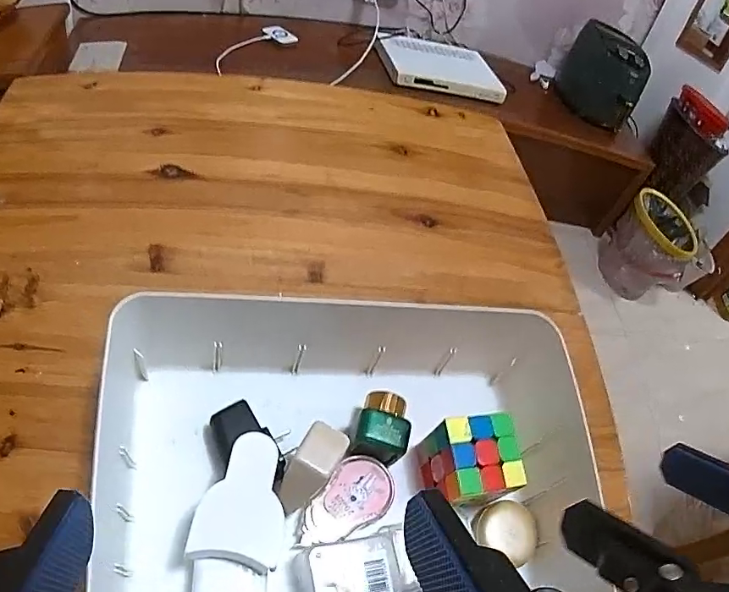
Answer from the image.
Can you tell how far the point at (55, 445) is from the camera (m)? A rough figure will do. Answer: Around 0.29 m.
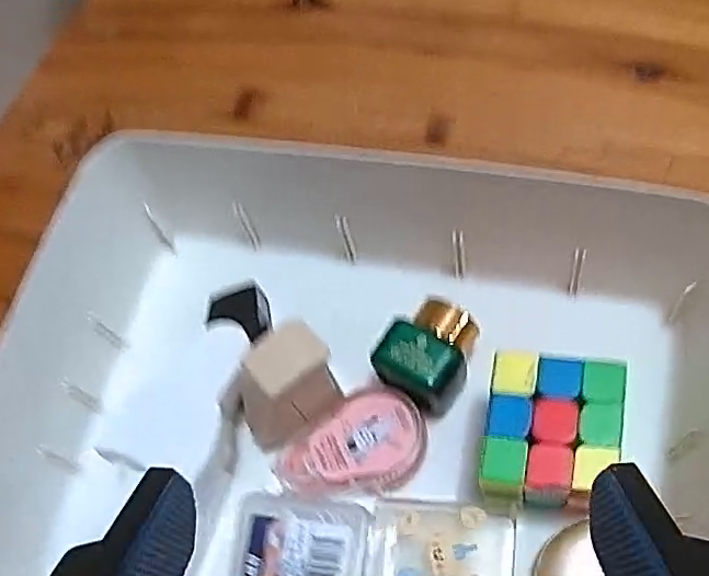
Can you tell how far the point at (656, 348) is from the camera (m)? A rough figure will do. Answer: Around 0.30 m.
